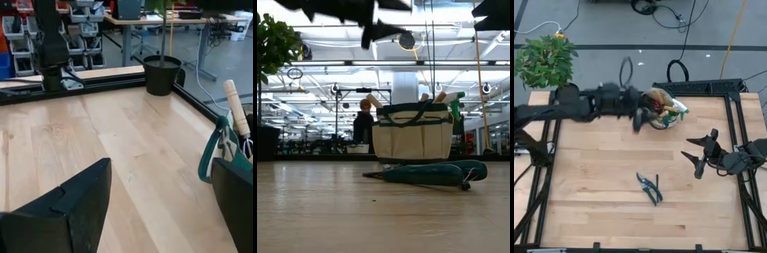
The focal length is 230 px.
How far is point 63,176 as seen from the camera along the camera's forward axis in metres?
0.427

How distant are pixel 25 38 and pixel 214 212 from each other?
216.2 cm

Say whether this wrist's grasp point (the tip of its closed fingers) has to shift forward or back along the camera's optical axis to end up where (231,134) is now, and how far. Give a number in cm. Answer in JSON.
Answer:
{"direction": "forward", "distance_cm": 20.7}

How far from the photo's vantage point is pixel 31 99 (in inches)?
25.59

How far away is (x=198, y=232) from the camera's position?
34.0 centimetres

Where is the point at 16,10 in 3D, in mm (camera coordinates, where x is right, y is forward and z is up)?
(-921, 1952, 978)

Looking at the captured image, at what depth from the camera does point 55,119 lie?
1.910ft

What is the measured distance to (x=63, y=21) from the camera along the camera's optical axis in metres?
2.117

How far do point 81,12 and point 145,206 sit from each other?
7.006 feet

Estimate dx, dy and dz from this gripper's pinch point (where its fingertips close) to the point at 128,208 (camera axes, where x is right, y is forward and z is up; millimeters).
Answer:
(-13, 265, -115)

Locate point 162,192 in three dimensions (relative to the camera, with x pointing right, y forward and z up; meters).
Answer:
(0.064, 0.401, -0.118)

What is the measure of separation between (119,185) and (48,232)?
0.372 m

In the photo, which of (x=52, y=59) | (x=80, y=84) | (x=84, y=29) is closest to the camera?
(x=52, y=59)

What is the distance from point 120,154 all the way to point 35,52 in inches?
14.55

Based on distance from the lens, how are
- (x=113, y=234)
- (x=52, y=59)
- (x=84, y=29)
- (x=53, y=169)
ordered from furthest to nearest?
1. (x=84, y=29)
2. (x=52, y=59)
3. (x=53, y=169)
4. (x=113, y=234)

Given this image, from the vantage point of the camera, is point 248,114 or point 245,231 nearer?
point 245,231

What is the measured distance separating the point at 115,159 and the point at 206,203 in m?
0.193

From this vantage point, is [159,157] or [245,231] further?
[159,157]

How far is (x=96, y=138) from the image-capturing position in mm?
528

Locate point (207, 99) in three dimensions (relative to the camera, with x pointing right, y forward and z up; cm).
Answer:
(95.1, 260.7, 31.6)

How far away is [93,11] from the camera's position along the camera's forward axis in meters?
2.112

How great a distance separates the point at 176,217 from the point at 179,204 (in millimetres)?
26

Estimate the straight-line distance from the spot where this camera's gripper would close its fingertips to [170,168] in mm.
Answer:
358

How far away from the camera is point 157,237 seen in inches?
13.10

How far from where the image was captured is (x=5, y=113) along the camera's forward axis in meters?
0.598

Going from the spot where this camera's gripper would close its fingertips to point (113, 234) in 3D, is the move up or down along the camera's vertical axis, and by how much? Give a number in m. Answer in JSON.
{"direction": "down", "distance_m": 0.140}

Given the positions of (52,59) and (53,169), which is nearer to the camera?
(53,169)
